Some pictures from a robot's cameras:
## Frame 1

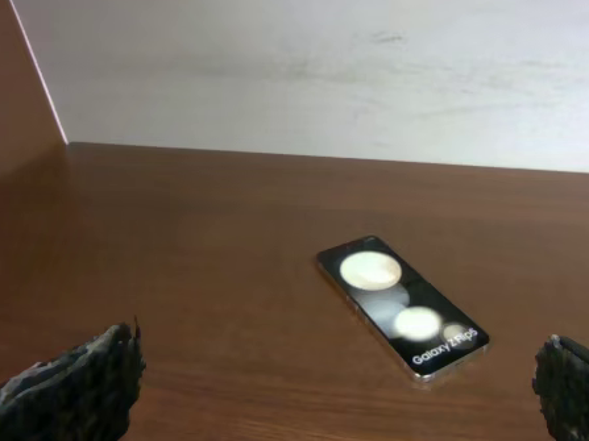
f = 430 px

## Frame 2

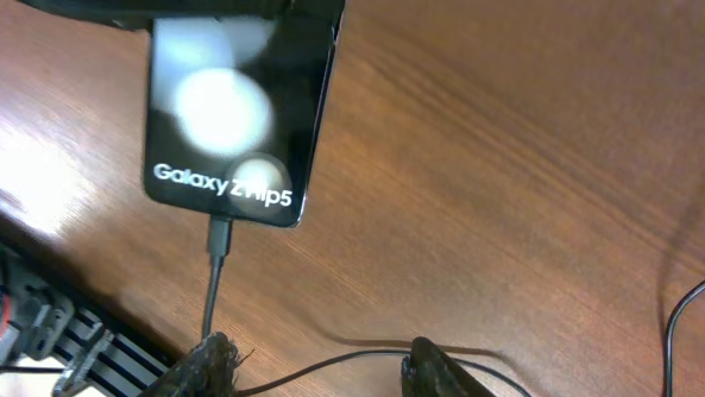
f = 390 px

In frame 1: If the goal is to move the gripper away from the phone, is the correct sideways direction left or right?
left

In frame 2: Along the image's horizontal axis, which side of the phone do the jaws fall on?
right

